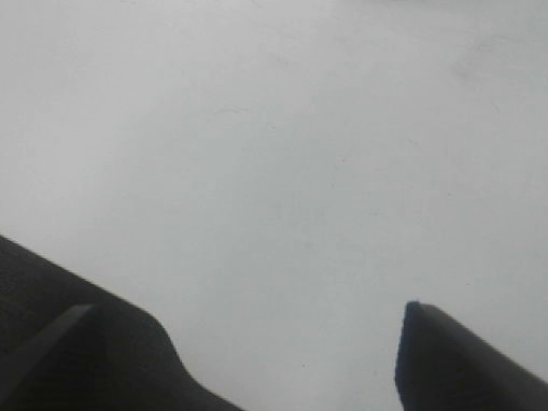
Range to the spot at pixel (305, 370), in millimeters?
351 mm

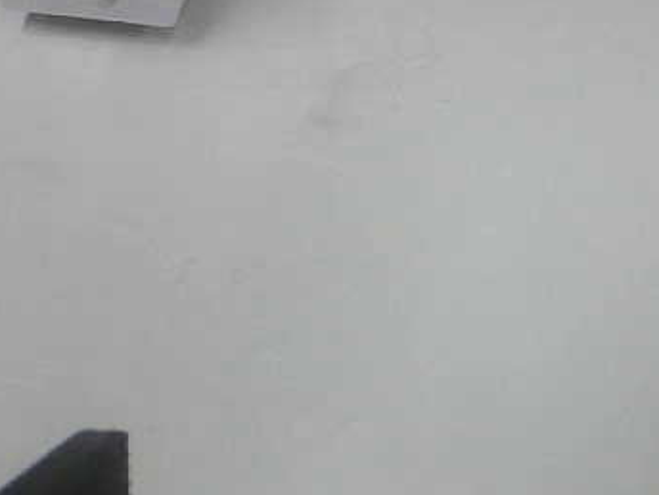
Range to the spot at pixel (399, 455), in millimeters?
383 mm

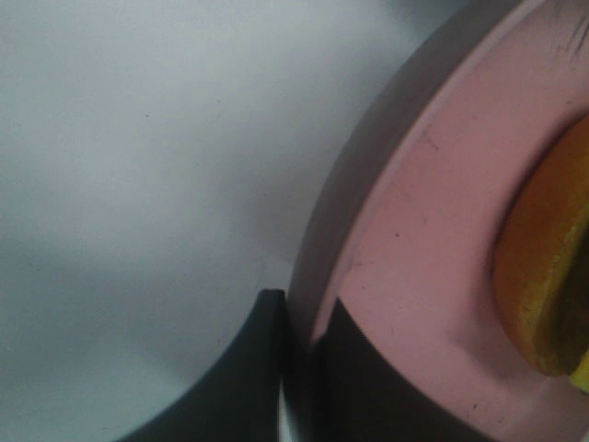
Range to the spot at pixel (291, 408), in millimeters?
97 mm

